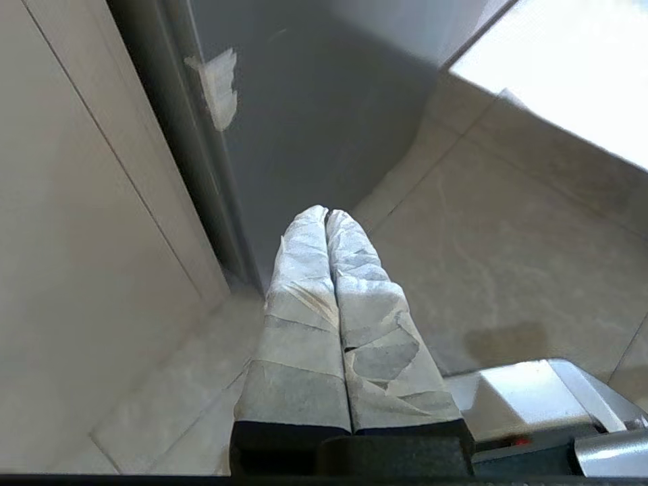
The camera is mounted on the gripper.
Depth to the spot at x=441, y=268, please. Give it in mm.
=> About 1151 mm.
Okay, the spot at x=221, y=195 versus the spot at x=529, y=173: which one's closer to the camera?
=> The spot at x=221, y=195.
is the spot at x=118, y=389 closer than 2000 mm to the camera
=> Yes.
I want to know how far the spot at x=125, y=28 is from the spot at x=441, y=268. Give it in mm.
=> About 895 mm.
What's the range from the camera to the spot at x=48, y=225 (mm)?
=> About 522 mm.
